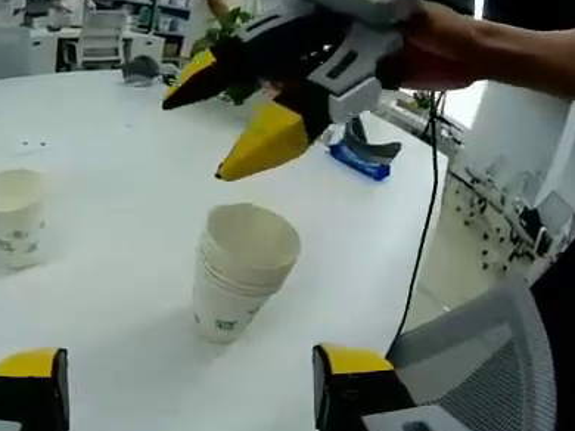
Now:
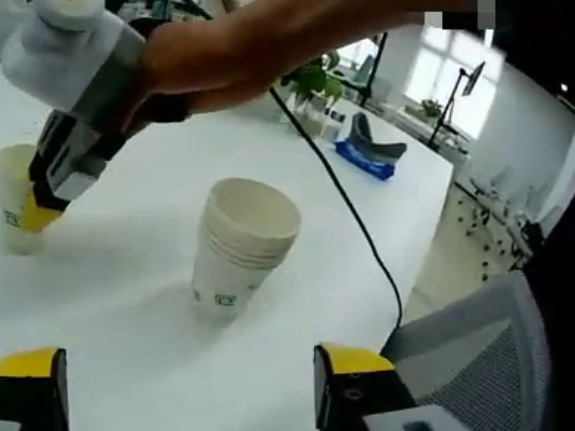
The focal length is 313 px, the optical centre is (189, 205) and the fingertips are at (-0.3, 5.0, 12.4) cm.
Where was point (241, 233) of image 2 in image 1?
[239, 264]
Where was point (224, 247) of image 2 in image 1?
[222, 277]
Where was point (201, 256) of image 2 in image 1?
[199, 283]
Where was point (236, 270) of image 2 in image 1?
[235, 298]
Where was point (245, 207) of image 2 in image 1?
[243, 237]
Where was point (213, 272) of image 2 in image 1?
[212, 299]
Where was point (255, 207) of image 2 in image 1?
[253, 236]
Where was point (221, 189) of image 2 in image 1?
[218, 218]
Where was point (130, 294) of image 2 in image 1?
[130, 320]
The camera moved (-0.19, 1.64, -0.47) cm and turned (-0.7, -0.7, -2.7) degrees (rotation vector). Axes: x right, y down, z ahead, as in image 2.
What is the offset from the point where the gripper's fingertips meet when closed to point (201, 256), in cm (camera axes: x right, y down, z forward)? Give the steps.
Same point in image 1: (199, 283)
Lens distortion: too large to triangulate
Depth by eye ≈ 23.9 cm
Right of the camera = (x - centre x) · depth / focal length = (201 - 189) · 23.9 / 313 = 0.9 cm
Down from the camera = (y - centre y) · depth / focal length = (256 - 205) · 23.9 / 313 = 3.9 cm
Offset = (right, down, depth) - fingertips = (0.9, 3.9, 23.9) - (-0.3, 5.0, 12.4) = (1.2, -1.1, 11.5) cm
Would the fingertips close on that exact spot? no
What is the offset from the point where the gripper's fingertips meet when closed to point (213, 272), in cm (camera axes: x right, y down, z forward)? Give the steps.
Same point in image 1: (212, 299)
Lens distortion: small
Without the rotation = (212, 299) rotated by (0.7, 0.7, 2.7) degrees = (211, 296)
Parallax in y = 296 - 272 = 24 px
Pixels from centre = 296 - 205 = 91 px
Depth = (focal length · move down - pixels from centre · move ahead) / parallax = (313 · 1.64 - 91 · (-0.47)) / 24 = (513.32 - (-42.77)) / 24 = 556.09 / 24 = 23.2 cm
Right of the camera = (x - centre x) · depth / focal length = (213 - 189) · 23.2 / 313 = 1.8 cm
Down from the camera = (y - centre y) · depth / focal length = (272 - 205) · 23.2 / 313 = 5.0 cm
Offset = (right, down, depth) - fingertips = (1.8, 5.0, 23.2) - (-0.3, 5.0, 12.4) = (2.1, 0.0, 10.8) cm
Would the fingertips close on that exact spot? no
